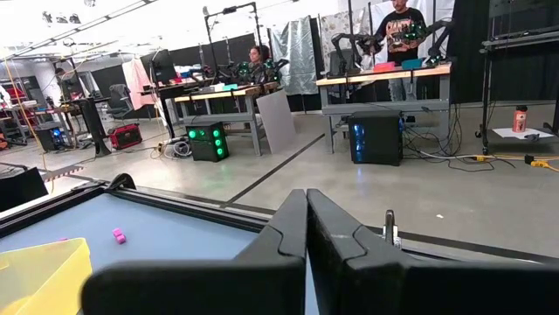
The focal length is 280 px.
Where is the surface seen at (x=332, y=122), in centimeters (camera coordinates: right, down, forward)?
(67.0, -43.2, 355.0)

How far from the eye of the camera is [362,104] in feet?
9.254

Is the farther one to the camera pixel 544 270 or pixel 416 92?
pixel 416 92

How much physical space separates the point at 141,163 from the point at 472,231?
3905 mm

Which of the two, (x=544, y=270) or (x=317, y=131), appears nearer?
(x=544, y=270)

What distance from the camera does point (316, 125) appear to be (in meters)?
4.624

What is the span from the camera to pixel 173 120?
439.8 centimetres

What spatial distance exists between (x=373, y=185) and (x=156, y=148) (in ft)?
11.866

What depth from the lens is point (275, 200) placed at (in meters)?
2.373

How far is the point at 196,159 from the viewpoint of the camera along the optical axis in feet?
12.632

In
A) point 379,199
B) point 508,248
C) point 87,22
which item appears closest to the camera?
point 508,248

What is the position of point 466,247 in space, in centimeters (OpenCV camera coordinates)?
(102.3, 48.6, 153.0)

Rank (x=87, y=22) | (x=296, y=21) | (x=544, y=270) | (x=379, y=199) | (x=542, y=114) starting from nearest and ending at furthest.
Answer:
(x=544, y=270) → (x=379, y=199) → (x=542, y=114) → (x=296, y=21) → (x=87, y=22)

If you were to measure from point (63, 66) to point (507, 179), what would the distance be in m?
6.401

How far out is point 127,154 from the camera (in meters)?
4.614

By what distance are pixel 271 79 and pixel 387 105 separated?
1.843m

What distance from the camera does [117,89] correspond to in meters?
4.701

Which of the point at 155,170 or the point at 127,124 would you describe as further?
the point at 127,124

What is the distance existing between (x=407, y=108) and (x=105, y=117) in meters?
5.179

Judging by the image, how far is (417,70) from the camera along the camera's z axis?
2475mm

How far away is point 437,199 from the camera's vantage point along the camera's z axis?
2.028m

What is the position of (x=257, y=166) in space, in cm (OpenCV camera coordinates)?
(-24.2, 10.2, 323.4)

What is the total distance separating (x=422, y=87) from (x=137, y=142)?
460.4 centimetres
